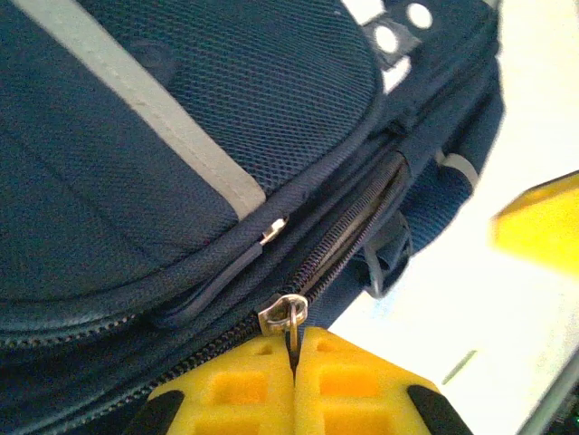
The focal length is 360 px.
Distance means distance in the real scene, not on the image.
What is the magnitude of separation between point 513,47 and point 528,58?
0.029 meters

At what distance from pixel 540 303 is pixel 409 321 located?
0.207m

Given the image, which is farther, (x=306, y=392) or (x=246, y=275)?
(x=246, y=275)

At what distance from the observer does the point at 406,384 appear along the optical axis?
6.4 cm

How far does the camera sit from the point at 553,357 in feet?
1.310

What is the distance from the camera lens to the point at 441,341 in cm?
30.6

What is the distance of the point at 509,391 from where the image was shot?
355 mm

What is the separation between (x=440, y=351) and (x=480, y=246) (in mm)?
105

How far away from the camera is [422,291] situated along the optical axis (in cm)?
29.4

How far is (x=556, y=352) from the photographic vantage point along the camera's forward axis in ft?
1.322

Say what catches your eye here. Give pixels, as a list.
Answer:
- bag [182, 136]

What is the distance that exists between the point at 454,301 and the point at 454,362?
0.054 m

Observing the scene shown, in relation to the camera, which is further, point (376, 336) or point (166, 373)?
point (376, 336)

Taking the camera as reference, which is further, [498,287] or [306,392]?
[498,287]

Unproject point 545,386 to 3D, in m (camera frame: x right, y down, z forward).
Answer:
(0.284, 0.188, 0.390)

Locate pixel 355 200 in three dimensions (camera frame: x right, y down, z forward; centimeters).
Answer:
(2.1, -0.5, 11.3)

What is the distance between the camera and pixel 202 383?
6.6cm

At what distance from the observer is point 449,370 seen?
0.309m
